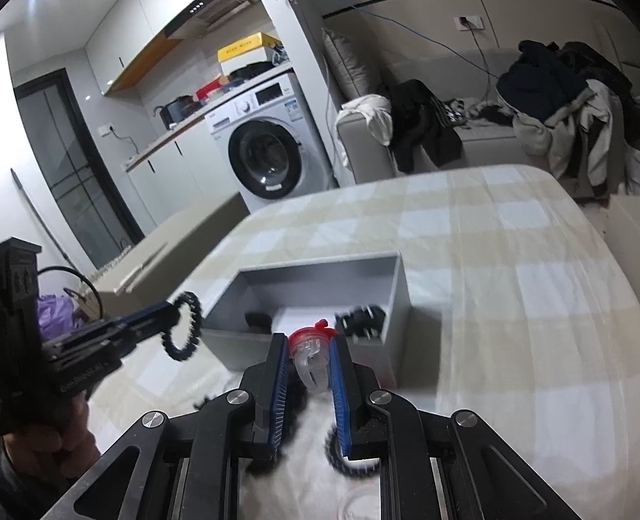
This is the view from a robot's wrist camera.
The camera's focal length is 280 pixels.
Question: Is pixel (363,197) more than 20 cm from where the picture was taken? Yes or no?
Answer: Yes.

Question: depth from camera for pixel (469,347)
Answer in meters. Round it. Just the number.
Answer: 0.20

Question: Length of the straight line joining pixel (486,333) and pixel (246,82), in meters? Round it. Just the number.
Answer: 1.56

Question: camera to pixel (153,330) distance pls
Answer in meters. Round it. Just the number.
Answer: 0.17

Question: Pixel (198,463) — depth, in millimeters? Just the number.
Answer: 45

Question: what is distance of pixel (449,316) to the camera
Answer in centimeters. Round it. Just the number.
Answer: 24

